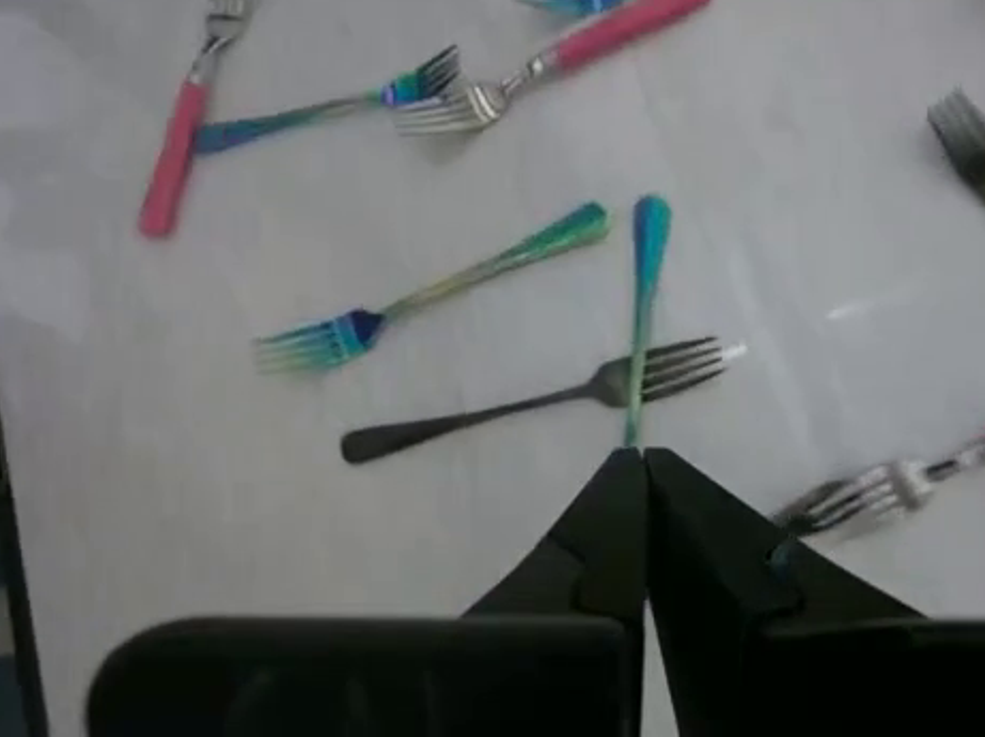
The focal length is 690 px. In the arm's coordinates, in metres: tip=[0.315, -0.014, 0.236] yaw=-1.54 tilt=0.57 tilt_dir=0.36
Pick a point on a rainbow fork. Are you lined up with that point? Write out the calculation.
Rainbow fork: at (327, 342)
Where the gripper would land: (690, 477)
Offset right in the image ≈ -0.199 m
Offset up in the image ≈ 0.074 m
Image right, in the arm's axes = (cos(yaw), sin(yaw)) = (cos(-1.54), sin(-1.54)) = (0.031, -1.000)
Image up, in the arm's axes = (-sin(yaw), cos(yaw)) = (1.000, 0.031)
Move = offset right · image right + offset up · image up = -0.199 · (0.031, -1.000) + 0.074 · (1.000, 0.031) = (0.068, 0.201) m
Goal = tip + move = (0.315, -0.014) + (0.068, 0.201) = (0.383, 0.187) m
Length of the move = √(0.068² + 0.201²) = 0.212 m
Lined up (within 0.02 m)? 0.212 ≥ 0.02, so no
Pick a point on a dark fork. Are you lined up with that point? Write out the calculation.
Dark fork: at (684, 364)
Where the gripper would land: (690, 477)
Offset right in the image ≈ -0.001 m
Offset up in the image ≈ 0.057 m
Image right, in the arm's axes = (cos(yaw), sin(yaw)) = (cos(-1.54), sin(-1.54)) = (0.031, -1.000)
Image up, in the arm's axes = (-sin(yaw), cos(yaw)) = (1.000, 0.031)
Move = offset right · image right + offset up · image up = -0.001 · (0.031, -1.000) + 0.057 · (1.000, 0.031) = (0.057, 0.003) m
Goal = tip + move = (0.315, -0.014) + (0.057, 0.003) = (0.372, -0.011) m
Length of the move = √(0.057² + 0.003²) = 0.057 m
Lined up (within 0.02 m)? 0.057 ≥ 0.02, so no
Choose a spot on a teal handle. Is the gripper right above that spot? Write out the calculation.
Teal handle: at (650, 210)
Where the gripper would land: (690, 477)
Offset right in the image ≈ -0.018 m
Offset up in the image ≈ 0.142 m
Image right, in the arm's axes = (cos(yaw), sin(yaw)) = (cos(-1.54), sin(-1.54)) = (0.031, -1.000)
Image up, in the arm's axes = (-sin(yaw), cos(yaw)) = (1.000, 0.031)
Move = offset right · image right + offset up · image up = -0.018 · (0.031, -1.000) + 0.142 · (1.000, 0.031) = (0.141, 0.022) m
Goal = tip + move = (0.315, -0.014) + (0.141, 0.022) = (0.456, 0.008) m
Length of the move = √(0.141² + 0.022²) = 0.143 m
Lined up (within 0.02 m)? 0.143 ≥ 0.02, so no
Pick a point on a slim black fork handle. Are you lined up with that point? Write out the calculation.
Slim black fork handle: at (377, 441)
Where the gripper would land: (690, 477)
Offset right in the image ≈ -0.167 m
Offset up in the image ≈ 0.019 m
Image right, in the arm's axes = (cos(yaw), sin(yaw)) = (cos(-1.54), sin(-1.54)) = (0.031, -1.000)
Image up, in the arm's axes = (-sin(yaw), cos(yaw)) = (1.000, 0.031)
Move = offset right · image right + offset up · image up = -0.167 · (0.031, -1.000) + 0.019 · (1.000, 0.031) = (0.014, 0.168) m
Goal = tip + move = (0.315, -0.014) + (0.014, 0.168) = (0.329, 0.154) m
Length of the move = √(0.014² + 0.168²) = 0.169 m
Lined up (within 0.02 m)? 0.169 ≥ 0.02, so no
